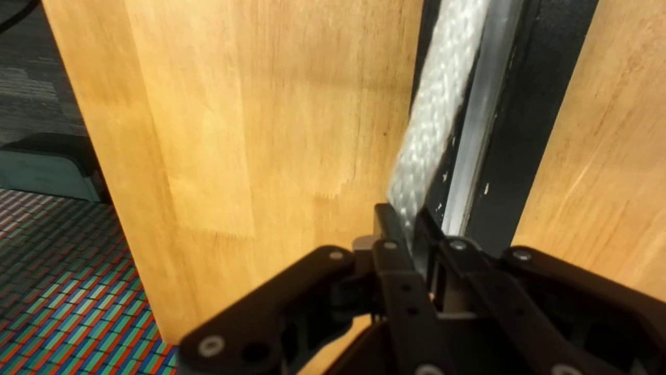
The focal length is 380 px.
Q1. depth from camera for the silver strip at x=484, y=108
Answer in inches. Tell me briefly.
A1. That's 7.2 in.

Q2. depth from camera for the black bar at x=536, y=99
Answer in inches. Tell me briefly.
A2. That's 6.8 in.

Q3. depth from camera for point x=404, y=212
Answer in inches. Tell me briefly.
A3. That's 6.3 in.

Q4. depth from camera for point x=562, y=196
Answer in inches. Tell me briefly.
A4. That's 10.1 in.

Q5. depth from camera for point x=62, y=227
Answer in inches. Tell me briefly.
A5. That's 44.8 in.

